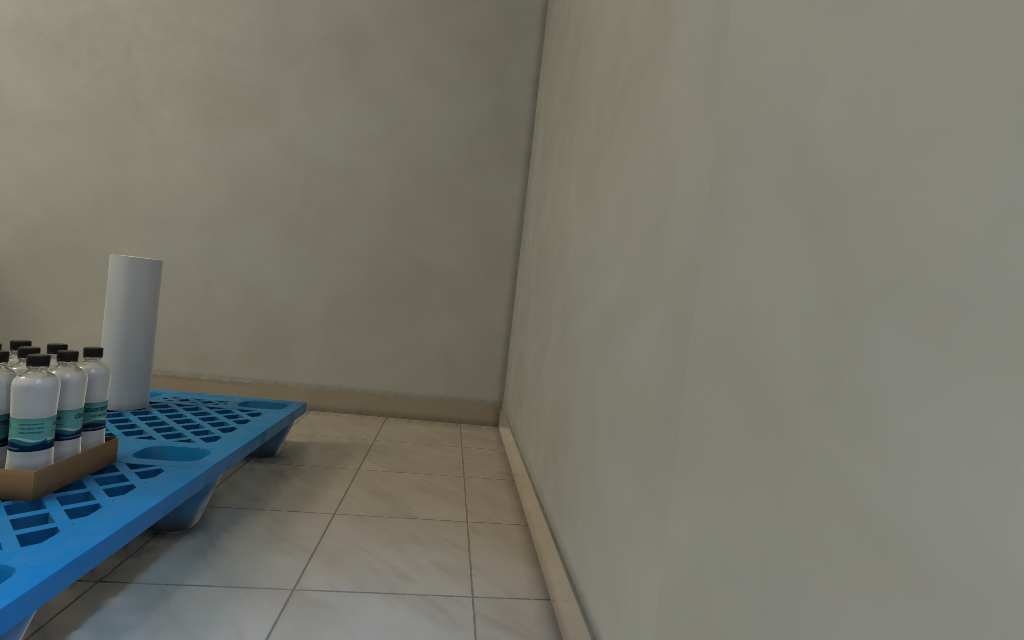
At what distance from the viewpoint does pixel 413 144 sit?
2.257 m

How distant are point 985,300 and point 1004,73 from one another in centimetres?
11.0

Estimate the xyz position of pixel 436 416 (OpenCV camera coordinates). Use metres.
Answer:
(-0.342, 0.437, 2.307)

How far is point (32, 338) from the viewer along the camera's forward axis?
6.993 feet

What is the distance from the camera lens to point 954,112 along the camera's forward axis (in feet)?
0.882

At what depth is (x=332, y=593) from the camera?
0.935 meters

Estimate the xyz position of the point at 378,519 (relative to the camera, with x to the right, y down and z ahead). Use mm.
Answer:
(-330, 493, 1258)

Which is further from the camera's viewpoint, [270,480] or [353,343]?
[353,343]

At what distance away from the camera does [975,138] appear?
0.256 m

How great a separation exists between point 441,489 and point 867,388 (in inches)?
53.08

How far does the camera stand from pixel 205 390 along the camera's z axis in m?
2.201

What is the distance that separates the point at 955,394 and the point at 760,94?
0.317 metres

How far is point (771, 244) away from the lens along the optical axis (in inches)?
16.42

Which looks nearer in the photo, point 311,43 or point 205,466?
point 205,466

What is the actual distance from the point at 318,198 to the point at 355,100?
0.458m

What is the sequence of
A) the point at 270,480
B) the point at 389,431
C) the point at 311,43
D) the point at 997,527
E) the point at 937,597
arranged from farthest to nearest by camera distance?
the point at 311,43 > the point at 389,431 > the point at 270,480 > the point at 937,597 > the point at 997,527

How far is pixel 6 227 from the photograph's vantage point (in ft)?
6.905

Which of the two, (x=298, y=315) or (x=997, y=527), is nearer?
(x=997, y=527)

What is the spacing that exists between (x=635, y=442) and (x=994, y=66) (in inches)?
20.08

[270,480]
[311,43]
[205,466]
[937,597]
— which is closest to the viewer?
[937,597]

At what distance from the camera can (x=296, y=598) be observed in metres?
0.909

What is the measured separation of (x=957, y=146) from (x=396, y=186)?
218.5cm

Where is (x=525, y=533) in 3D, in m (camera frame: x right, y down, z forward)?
(0.034, 0.534, 1.273)
